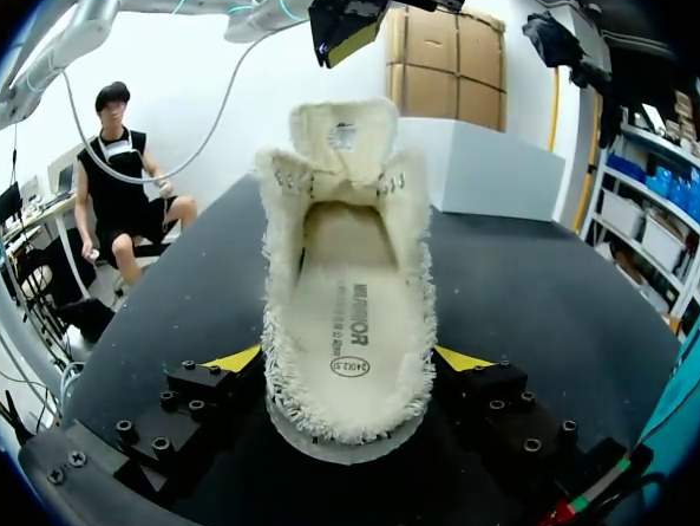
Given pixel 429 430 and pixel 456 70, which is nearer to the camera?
pixel 429 430

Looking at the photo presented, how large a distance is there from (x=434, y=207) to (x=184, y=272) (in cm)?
35.3

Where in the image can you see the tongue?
[347, 136]

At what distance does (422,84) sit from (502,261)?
1339mm

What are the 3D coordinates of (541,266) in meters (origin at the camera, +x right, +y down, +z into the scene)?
(0.230, 0.004, 0.237)

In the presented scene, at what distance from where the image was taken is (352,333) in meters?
0.123

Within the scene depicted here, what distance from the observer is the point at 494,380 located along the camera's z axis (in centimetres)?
6.6

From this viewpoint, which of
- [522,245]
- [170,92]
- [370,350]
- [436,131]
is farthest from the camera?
[170,92]

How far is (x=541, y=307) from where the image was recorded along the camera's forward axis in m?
0.173

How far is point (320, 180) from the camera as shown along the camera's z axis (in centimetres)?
16.6

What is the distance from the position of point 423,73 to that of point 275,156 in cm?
145.1

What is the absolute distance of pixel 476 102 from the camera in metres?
1.152

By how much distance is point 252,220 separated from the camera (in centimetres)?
30.0

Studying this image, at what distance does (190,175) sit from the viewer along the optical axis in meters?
1.336

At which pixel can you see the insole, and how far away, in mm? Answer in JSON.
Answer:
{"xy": [350, 337], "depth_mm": 121}

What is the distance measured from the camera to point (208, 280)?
0.617ft

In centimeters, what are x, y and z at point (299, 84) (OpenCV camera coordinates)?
(-29.0, -101.9, 114.5)

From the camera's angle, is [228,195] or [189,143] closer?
[228,195]

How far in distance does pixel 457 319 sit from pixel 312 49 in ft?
5.114
